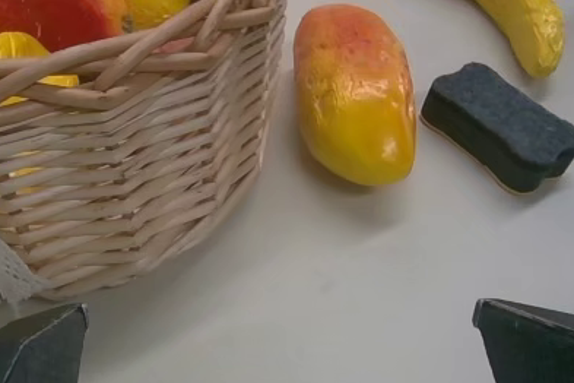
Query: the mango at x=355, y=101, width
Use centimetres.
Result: 5.1 cm
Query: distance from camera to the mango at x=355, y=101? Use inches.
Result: 9.8 in
